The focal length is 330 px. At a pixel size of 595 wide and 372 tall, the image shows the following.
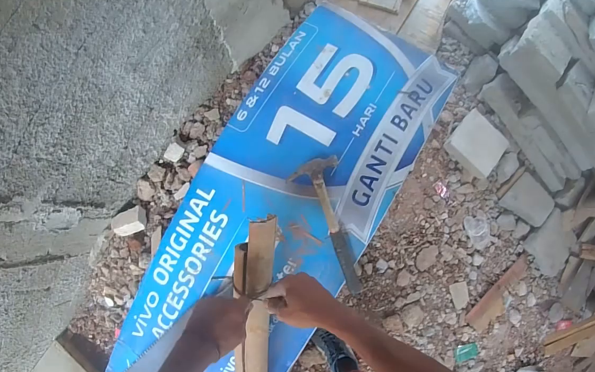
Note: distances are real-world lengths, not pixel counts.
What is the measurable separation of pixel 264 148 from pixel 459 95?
0.94 meters

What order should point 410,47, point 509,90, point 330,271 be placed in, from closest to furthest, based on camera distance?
point 330,271 → point 410,47 → point 509,90

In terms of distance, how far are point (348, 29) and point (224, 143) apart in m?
0.40

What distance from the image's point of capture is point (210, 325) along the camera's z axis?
14.97 inches

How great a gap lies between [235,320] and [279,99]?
0.48m

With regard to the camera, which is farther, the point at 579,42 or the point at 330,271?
the point at 579,42

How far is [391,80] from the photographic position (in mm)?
701

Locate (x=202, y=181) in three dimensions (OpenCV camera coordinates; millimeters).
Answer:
(-209, -14, 699)

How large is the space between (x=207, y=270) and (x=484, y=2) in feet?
4.54

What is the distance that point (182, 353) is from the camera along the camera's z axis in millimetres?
346

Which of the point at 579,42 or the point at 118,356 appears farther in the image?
the point at 579,42

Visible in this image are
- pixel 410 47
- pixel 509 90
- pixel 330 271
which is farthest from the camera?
pixel 509 90

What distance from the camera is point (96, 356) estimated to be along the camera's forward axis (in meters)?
1.12

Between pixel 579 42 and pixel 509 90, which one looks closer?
pixel 579 42

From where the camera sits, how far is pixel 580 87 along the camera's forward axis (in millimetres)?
779

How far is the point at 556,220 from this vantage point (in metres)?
1.03

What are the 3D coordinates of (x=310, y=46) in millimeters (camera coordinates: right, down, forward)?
(27, -335, 730)

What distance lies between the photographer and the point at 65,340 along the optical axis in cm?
107.0

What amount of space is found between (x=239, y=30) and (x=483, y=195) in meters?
1.10

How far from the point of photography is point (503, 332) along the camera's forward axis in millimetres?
1058

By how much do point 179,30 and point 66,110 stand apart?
1.159 ft

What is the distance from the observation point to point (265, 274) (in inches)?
19.72

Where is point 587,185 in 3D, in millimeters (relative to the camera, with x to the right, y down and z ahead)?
(1280, -54, 1024)
